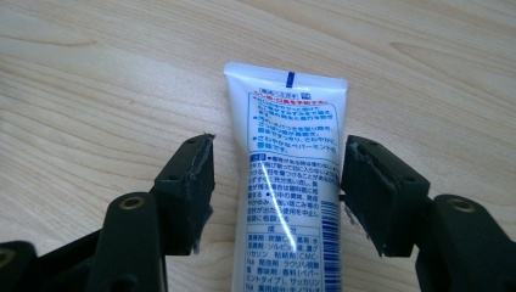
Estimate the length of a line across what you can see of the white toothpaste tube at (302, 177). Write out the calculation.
Physical span ≈ 3.6 cm
Edge pixels: (241, 177), (338, 177)
Span in pixels = 338 - 241 = 97 px
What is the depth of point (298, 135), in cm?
10.7
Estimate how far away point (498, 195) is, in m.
0.129
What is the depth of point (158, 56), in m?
0.142
